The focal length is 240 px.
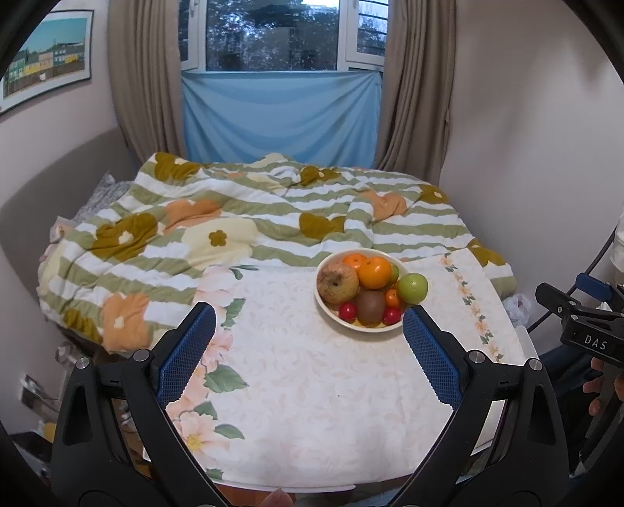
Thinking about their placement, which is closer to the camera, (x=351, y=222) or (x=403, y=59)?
(x=351, y=222)

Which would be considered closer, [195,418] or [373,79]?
[195,418]

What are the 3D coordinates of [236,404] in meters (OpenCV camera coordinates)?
(-0.106, 0.237, 0.269)

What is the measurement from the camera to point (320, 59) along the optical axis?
1.187 meters

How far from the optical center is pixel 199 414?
247 mm

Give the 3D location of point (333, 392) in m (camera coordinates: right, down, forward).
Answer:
(0.033, 0.223, 0.295)

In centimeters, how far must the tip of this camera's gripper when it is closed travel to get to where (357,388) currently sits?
25.9

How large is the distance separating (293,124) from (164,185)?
894 mm

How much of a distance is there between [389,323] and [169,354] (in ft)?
1.215

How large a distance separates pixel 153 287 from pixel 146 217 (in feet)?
1.142

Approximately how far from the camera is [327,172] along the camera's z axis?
1295mm

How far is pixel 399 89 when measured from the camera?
3.796ft

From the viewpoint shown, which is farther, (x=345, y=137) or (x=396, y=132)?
(x=345, y=137)

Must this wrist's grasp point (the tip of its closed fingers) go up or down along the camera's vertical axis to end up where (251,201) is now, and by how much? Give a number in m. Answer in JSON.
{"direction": "up", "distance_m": 0.189}

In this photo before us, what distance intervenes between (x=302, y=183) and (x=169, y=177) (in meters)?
0.660

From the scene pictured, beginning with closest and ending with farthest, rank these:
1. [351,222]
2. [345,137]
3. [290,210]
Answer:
[351,222]
[290,210]
[345,137]

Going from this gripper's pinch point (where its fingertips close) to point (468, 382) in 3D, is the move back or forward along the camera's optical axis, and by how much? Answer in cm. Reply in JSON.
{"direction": "back", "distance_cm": 7.5}

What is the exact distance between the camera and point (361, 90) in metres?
1.308

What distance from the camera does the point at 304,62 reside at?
3.922ft

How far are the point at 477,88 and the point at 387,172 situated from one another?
775 mm

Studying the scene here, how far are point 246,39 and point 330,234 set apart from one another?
1327mm

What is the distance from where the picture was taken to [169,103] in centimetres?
108.7

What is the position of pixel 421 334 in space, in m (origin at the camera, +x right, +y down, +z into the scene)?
(0.048, 0.042, 0.091)

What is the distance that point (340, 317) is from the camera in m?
0.383

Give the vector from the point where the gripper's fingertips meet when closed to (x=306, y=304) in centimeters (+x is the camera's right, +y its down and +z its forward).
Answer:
(-0.8, 8.4, 29.1)

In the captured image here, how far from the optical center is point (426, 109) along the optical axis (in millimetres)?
1216

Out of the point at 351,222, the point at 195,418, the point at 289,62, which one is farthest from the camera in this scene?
the point at 289,62
